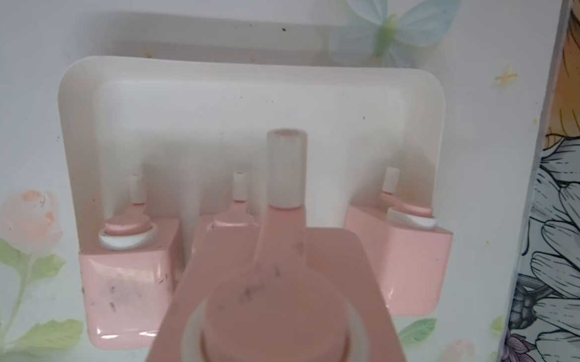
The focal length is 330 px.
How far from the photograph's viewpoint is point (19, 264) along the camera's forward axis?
25.1 centimetres

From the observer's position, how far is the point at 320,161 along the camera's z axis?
0.970ft

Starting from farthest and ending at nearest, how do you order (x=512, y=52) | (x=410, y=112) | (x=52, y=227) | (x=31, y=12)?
(x=512, y=52) > (x=410, y=112) > (x=52, y=227) > (x=31, y=12)

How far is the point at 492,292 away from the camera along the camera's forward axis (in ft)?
1.22

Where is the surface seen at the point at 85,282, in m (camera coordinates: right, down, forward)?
(-0.124, 0.058, 0.191)

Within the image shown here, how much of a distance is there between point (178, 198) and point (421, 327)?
28.2cm

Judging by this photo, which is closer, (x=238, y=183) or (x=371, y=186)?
(x=238, y=183)

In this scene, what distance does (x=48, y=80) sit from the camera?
9.38 inches

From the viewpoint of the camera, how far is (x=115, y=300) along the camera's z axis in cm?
19.4

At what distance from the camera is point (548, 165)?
0.41 m

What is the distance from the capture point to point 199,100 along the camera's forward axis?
0.863ft

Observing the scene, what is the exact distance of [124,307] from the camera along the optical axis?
19.6cm

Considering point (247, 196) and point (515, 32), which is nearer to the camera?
point (247, 196)

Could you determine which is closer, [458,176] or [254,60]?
[254,60]

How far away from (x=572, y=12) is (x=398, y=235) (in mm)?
332

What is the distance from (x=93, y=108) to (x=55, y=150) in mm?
43

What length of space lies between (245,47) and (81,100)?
4.90 inches

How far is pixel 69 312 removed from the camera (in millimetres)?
265

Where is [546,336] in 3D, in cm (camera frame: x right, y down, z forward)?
(30.8, 17.7, 40.6)

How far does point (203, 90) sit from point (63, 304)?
0.664 feet

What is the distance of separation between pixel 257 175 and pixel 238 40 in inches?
3.89

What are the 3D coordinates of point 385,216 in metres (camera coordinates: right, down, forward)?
(0.074, 0.028, 0.266)

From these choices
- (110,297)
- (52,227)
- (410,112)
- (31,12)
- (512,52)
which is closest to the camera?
(110,297)
